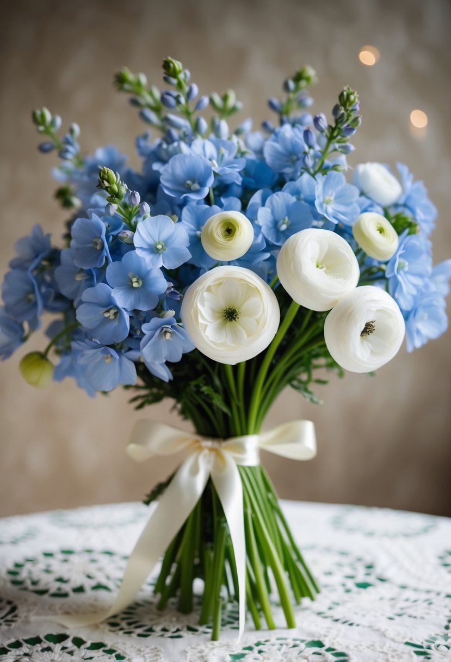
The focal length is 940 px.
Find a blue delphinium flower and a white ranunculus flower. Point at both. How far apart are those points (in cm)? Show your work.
Blue delphinium flower: at (408, 269), depth ≈ 65.6 cm
White ranunculus flower: at (230, 314), depth ≈ 59.5 cm
Offset in the image plane ≈ 12.9 cm
Depth offset = 65.6 - 59.5 = 6.1 cm
Straight-line distance = √(offset in the image plane² + depth offset²) = √(12.9² + 6.1²) = 14.3 cm
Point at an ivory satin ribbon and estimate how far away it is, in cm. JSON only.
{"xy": [192, 492], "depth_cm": 67.7}
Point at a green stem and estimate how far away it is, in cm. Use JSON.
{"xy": [272, 558], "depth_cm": 67.2}
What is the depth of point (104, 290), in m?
0.605
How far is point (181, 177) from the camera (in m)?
0.640
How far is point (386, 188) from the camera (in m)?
0.677
